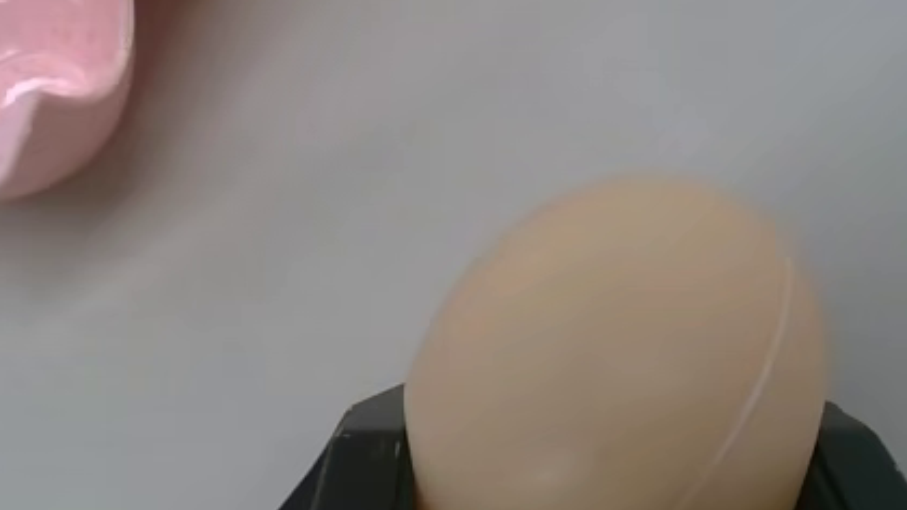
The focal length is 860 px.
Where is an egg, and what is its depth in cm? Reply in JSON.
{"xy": [616, 387], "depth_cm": 6.8}
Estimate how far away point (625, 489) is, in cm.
6.6
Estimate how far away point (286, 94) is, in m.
0.115
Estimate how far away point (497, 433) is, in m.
0.070
